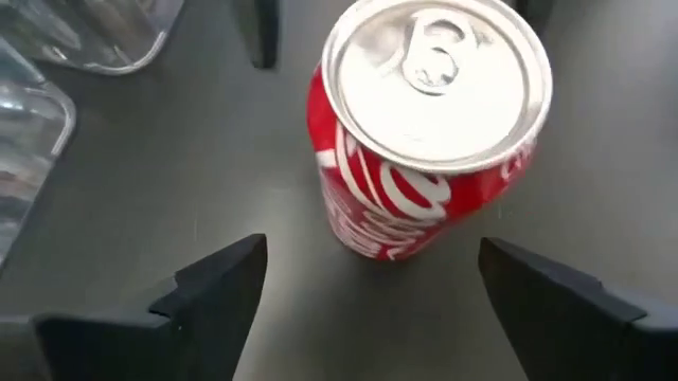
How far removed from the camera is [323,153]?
100 millimetres

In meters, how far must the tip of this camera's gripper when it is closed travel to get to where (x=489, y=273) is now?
0.035

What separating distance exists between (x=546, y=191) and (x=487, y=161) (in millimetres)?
157

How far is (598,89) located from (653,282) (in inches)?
5.03

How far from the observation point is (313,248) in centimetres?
20.0

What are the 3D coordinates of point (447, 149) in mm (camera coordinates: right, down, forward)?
(26, -11, 84)

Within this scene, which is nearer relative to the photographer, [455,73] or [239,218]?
[455,73]

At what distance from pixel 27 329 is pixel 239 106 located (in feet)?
0.691

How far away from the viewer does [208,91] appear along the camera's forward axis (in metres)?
0.232

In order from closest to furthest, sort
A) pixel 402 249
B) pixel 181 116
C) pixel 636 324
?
pixel 636 324
pixel 402 249
pixel 181 116

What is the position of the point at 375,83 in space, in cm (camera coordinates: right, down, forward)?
(0.9, -2.9, 8.8)

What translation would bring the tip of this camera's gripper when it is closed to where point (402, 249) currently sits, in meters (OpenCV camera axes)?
(0.016, 0.005, 0.041)

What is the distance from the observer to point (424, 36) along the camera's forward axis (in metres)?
0.089

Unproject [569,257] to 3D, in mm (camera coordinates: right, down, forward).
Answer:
(132, 36, 197)

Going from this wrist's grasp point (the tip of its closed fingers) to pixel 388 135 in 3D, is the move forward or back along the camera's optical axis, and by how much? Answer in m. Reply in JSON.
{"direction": "back", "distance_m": 0.025}

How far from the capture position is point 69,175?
21.5 cm

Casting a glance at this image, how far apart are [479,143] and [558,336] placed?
0.046m

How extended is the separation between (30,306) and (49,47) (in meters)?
0.159

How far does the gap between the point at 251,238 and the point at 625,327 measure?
8.7 centimetres

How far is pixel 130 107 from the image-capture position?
22.9 centimetres

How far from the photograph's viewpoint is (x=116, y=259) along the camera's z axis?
19.9 cm

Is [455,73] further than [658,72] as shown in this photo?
No

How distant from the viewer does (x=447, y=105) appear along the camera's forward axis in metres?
0.087

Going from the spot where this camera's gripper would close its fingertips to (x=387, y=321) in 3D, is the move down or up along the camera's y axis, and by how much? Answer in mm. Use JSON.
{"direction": "down", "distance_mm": 50}

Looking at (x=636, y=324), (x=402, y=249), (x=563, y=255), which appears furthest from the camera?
(x=563, y=255)

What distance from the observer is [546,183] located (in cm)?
21.1
